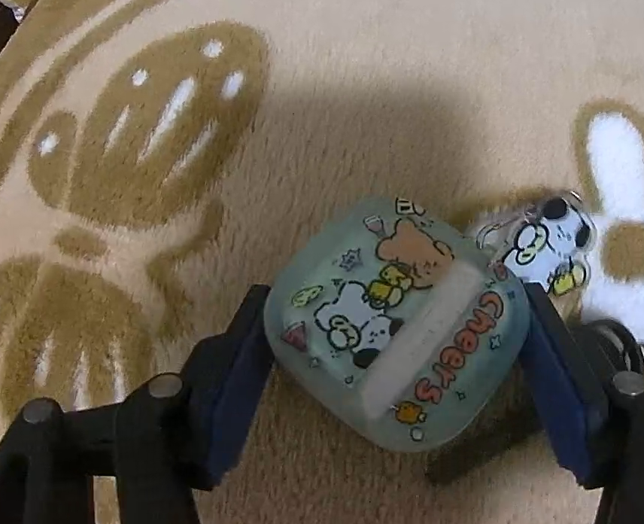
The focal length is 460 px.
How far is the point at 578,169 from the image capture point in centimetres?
13.0

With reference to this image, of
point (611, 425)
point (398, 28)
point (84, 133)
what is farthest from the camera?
point (84, 133)

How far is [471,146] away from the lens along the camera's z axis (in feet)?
0.453

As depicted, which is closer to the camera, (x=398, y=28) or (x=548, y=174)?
(x=548, y=174)

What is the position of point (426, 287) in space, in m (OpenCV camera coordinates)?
(0.023, 0.006, 0.100)

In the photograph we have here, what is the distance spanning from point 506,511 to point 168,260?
0.128m

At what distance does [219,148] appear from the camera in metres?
0.156

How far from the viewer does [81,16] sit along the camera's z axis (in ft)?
0.662

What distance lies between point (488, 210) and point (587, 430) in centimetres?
8.1

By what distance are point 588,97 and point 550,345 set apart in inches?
4.01

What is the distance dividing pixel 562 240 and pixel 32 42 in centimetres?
27.7

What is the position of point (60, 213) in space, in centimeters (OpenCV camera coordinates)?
(-10.7, -1.4, 16.7)

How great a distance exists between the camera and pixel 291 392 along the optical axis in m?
0.128

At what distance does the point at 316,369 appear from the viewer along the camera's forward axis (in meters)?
0.099

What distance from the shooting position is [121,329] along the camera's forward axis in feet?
0.486

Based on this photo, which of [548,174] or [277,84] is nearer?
[548,174]

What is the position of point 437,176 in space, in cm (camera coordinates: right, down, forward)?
(3.5, -2.6, 13.7)

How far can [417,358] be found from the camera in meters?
0.095

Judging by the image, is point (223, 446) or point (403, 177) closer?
point (223, 446)

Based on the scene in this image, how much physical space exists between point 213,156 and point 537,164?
0.109 m

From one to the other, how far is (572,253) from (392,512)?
0.292 ft

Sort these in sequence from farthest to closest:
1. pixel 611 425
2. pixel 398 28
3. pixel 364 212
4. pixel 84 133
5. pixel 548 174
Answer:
1. pixel 84 133
2. pixel 398 28
3. pixel 548 174
4. pixel 364 212
5. pixel 611 425

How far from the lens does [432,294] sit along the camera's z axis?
0.099 m
